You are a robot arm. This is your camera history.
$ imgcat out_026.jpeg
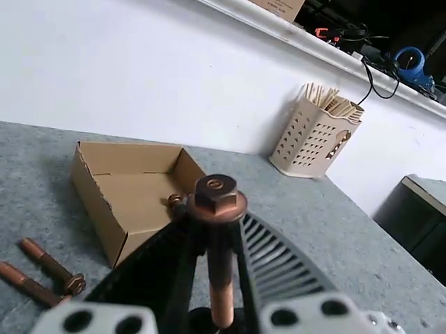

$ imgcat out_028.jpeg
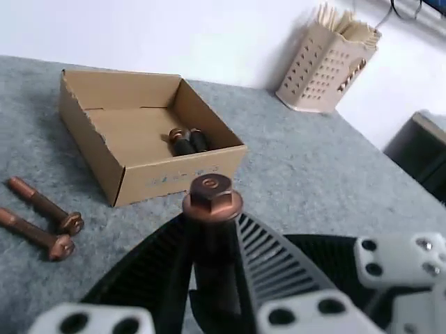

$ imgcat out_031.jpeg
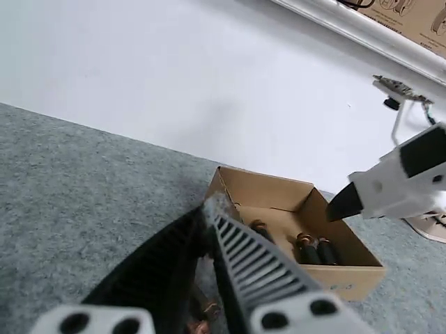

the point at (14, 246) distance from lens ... 23.3 centimetres
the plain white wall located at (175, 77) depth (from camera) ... 42.1 centimetres
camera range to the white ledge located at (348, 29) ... 41.0 centimetres
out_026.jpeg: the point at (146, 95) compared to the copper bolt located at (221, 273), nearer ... the copper bolt located at (221, 273)
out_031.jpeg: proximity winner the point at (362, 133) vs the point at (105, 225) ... the point at (105, 225)
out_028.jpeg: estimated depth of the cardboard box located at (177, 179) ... 30.2 centimetres
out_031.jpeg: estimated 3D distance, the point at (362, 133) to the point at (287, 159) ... 13.5 centimetres
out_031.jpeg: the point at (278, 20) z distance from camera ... 40.8 centimetres
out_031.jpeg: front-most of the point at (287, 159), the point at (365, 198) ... the point at (365, 198)
